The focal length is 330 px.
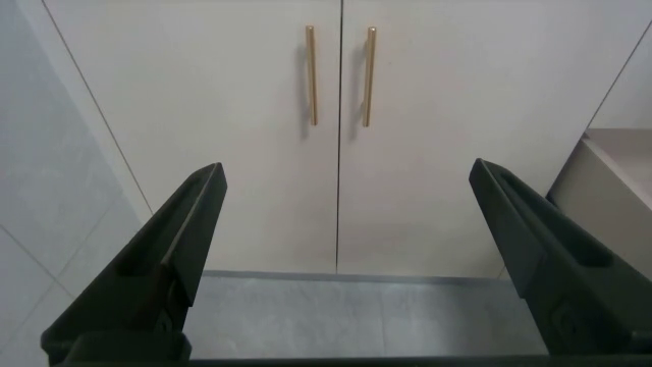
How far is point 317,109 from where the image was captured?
44.2cm

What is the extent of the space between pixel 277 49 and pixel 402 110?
18.3cm

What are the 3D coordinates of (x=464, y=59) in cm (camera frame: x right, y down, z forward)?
(17.0, -15.6, 40.2)

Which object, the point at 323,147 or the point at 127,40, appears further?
the point at 323,147

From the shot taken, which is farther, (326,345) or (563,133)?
(326,345)

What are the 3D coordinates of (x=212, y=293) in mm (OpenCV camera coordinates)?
(-274, 258, 807)

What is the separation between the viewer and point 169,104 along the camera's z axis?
0.456 meters

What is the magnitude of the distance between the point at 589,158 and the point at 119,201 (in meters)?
0.751

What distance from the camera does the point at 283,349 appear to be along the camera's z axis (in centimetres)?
71.8

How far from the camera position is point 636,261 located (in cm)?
39.9

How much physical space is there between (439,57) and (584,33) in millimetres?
163

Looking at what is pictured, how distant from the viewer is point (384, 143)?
0.490 meters

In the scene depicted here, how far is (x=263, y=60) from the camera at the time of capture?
1.345 ft

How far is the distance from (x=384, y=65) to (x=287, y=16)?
0.422 ft

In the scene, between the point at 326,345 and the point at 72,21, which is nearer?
the point at 72,21

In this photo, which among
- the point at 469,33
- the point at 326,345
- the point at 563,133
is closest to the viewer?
the point at 469,33

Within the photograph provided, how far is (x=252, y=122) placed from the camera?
0.472 metres

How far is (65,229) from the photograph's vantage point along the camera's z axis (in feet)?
1.513

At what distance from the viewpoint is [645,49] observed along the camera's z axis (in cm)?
39.0

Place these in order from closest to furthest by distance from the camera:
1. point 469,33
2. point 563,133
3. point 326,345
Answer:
point 469,33
point 563,133
point 326,345

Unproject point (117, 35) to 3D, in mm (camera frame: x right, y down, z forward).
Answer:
(-249, -183, 395)

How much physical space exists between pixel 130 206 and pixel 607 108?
76.6cm

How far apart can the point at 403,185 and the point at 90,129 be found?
1.609ft
